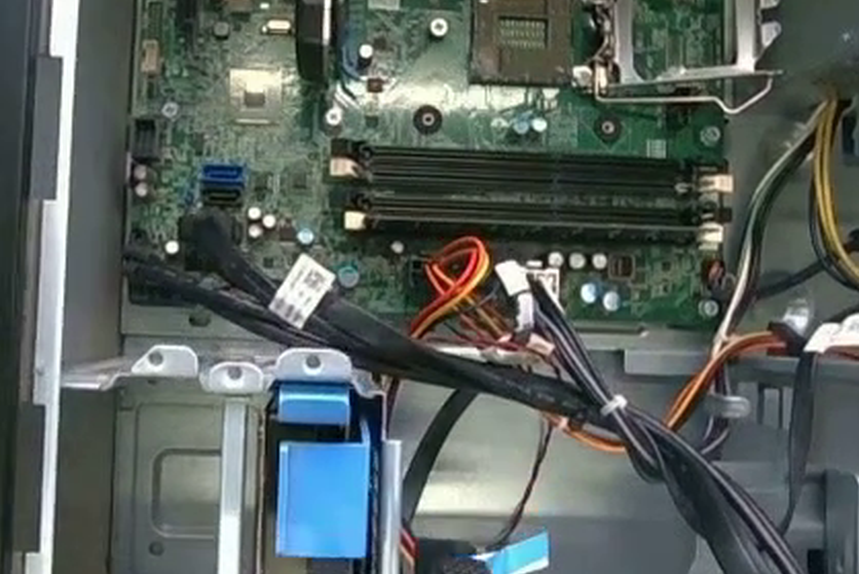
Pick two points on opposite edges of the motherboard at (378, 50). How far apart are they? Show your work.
Actual size ≈ 19.4 cm
Endpoints: (137, 49), (616, 52)
Size in pixels = √((616 − 137)² + (52 − 49)²) = 479 px
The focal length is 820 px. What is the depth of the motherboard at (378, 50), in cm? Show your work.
Depth = focal length × actual size ÷ size in pixels = 820 × 19.4 ÷ 479 = 33.2 cm
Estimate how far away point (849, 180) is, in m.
0.349
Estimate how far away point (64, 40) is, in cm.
18.1
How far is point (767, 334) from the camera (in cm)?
31.5
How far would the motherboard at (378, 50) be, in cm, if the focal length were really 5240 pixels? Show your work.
Depth = focal length × actual size ÷ size in pixels = 5240 × 19.4 ÷ 479 = 212.2 cm
